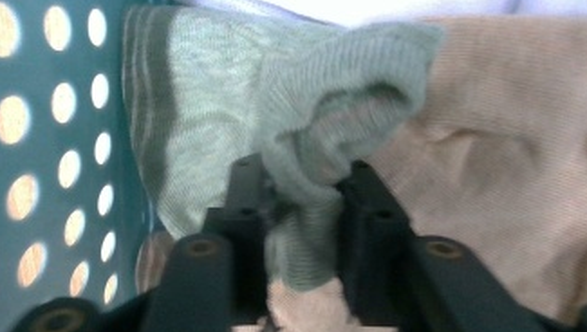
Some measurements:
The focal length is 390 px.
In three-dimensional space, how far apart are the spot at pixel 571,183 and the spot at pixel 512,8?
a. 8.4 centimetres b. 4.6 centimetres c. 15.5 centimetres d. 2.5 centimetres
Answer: b
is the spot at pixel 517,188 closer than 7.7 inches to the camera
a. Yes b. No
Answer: a
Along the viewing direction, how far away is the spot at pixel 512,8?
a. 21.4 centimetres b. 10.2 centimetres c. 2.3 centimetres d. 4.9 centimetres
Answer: b
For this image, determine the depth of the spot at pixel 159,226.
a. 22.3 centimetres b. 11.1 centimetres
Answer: b
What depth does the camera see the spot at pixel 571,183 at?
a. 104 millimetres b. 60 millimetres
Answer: a
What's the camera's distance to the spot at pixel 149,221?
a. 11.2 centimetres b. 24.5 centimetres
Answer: a
